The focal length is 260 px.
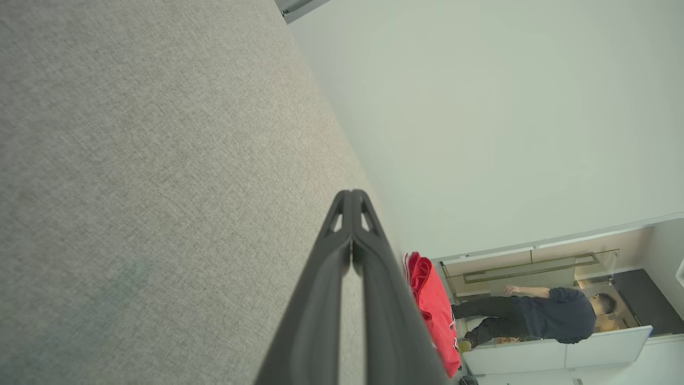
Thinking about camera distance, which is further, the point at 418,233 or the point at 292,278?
the point at 418,233

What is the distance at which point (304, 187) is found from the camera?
0.851 feet

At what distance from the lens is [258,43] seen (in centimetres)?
25.9

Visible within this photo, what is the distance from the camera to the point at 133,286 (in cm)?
12.2

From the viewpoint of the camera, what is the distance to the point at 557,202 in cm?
76.9

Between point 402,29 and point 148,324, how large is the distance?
2.187 ft

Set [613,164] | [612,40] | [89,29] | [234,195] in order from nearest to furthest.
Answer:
[89,29] → [234,195] → [612,40] → [613,164]

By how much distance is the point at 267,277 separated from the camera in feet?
0.63

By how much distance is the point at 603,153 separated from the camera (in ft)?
2.21

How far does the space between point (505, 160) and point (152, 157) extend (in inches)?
32.27

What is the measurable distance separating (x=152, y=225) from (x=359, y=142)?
26.23 inches

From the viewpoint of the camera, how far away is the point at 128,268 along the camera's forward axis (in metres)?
0.12

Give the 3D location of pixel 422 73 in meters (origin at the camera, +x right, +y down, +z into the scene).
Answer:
(0.197, -0.266, 0.635)

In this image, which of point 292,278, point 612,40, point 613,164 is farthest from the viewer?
point 613,164

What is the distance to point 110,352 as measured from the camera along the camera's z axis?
0.363ft

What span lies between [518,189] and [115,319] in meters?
0.91

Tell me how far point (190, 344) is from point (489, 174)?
2.677ft

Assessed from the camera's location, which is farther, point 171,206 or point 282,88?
point 282,88

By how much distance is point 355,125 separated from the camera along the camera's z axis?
0.74 meters

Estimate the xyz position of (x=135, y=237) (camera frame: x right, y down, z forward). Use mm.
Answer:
(-104, 28, 126)

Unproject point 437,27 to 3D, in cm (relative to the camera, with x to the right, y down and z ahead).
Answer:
(21.3, -34.6, 57.5)

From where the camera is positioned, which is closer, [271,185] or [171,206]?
[171,206]

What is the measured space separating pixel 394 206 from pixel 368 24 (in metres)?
0.54
